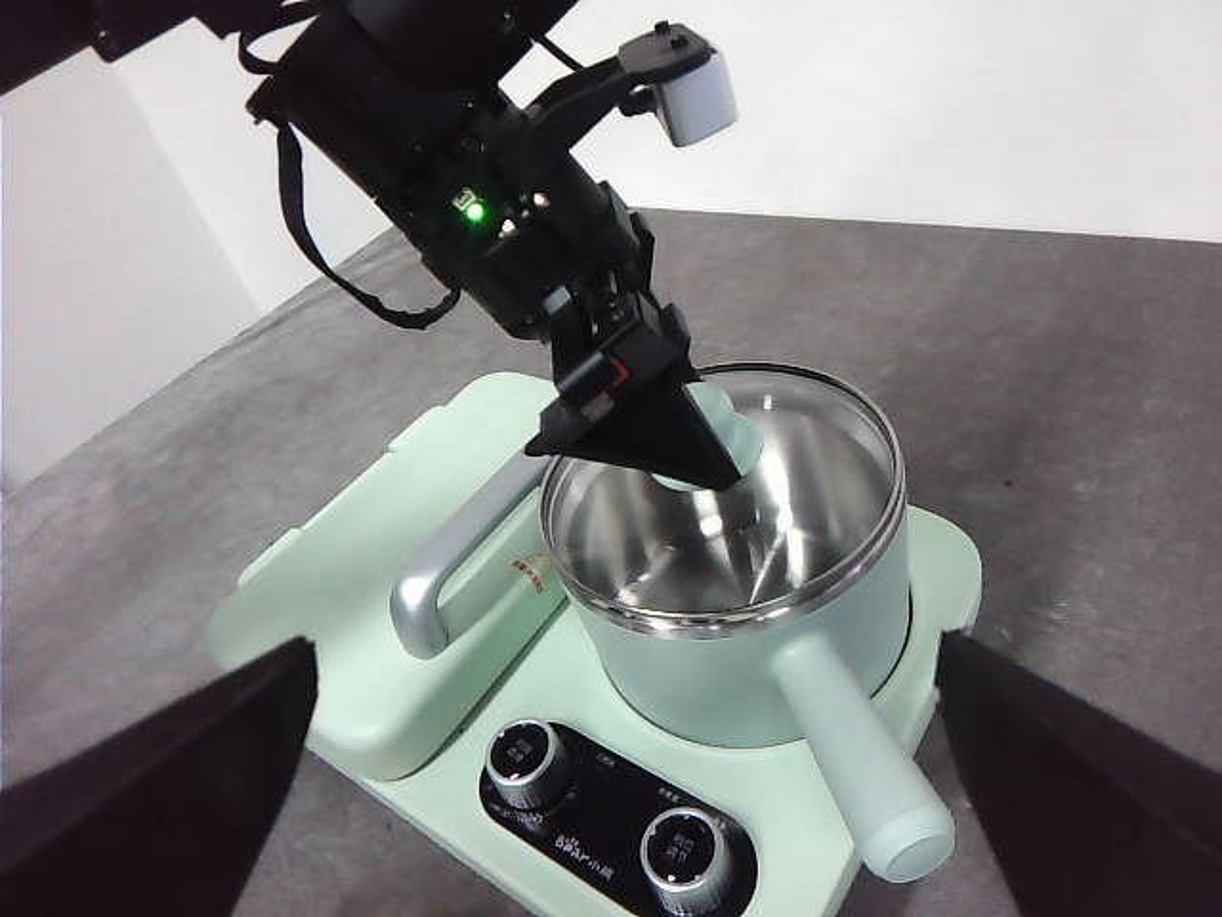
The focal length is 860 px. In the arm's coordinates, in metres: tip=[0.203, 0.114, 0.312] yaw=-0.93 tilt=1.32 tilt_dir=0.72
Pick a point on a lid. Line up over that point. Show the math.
Lid: pixel (757, 553)
Spot straight below the gripper: below the image
Error right in the image ≈ 0.011 m
Error up in the image ≈ 0.202 m
Image right, in the arm's axes = (cos(yaw), sin(yaw)) = (cos(-0.93), sin(-0.93)) = (0.598, -0.802)
Image up, in the arm's axes = (-sin(yaw), cos(yaw)) = (0.802, 0.598)
Move = error right · image right + error up · image up = 0.011 · (0.598, -0.802) + 0.202 · (0.802, 0.598) = (0.169, 0.112) m
New position = tip + move = (0.203, 0.114) + (0.169, 0.112) = (0.372, 0.226) m
Length of the move = √(0.169² + 0.112²) = 0.203 m
Lined up to begin with (within 0.02 m)? 0.203 ≥ 0.02, so no
